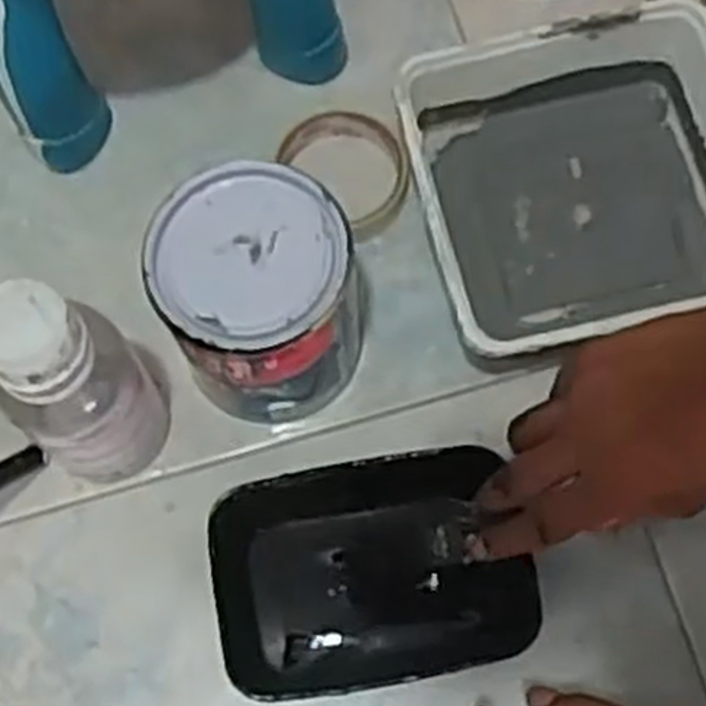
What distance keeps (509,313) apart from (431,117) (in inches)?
5.47

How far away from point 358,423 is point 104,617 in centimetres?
18.9

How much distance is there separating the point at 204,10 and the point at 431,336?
0.31 meters

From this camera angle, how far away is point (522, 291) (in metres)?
0.71

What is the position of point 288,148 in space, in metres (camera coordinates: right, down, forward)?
(-0.042, -0.133, 0.755)

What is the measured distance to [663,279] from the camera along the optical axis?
71.3 centimetres

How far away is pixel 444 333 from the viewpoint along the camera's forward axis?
2.315 ft

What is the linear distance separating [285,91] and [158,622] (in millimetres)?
359

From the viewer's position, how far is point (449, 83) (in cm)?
71.3

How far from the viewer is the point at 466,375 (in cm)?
69.7

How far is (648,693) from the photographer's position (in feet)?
2.08

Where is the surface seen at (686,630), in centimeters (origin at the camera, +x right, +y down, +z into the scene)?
(19.1, 15.9, 64.3)

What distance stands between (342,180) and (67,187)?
182 mm

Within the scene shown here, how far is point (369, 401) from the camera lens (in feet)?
2.31

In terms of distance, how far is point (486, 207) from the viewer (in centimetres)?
73.6

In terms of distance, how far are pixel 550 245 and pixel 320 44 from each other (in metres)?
0.19

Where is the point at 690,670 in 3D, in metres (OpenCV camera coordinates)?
(0.191, 0.180, 0.637)

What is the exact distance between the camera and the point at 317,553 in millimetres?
663
